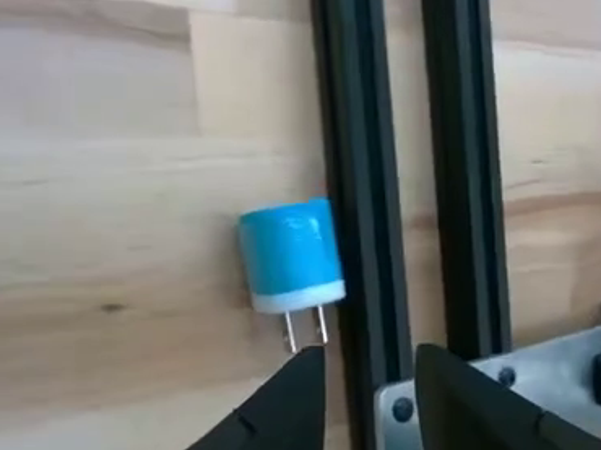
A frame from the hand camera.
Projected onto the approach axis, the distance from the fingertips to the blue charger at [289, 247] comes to 8 centimetres.
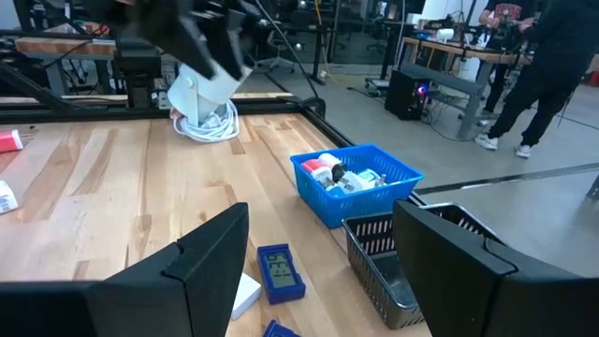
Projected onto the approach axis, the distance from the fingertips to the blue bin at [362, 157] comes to 37 centimetres.
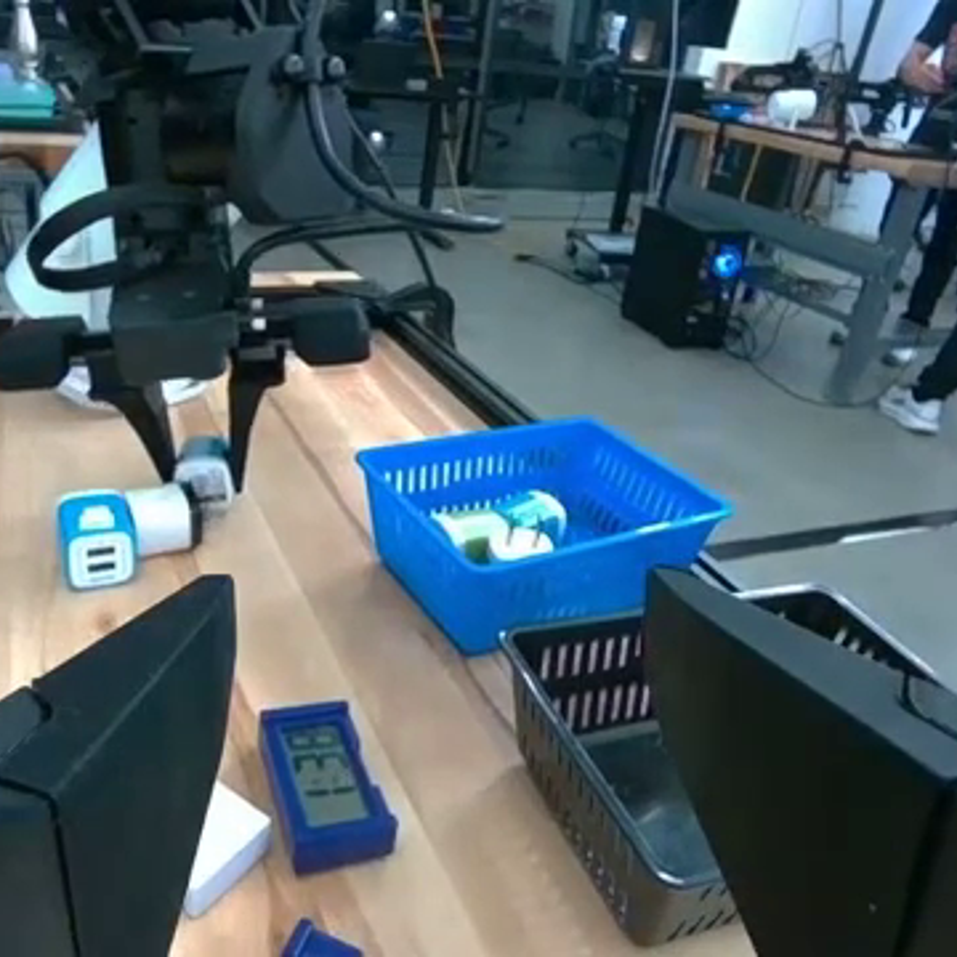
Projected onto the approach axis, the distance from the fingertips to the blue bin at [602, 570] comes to 25 centimetres.
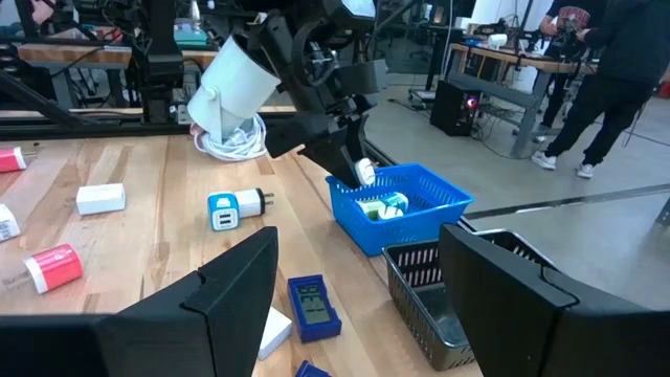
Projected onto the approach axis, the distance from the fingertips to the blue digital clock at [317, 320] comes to 14 centimetres.
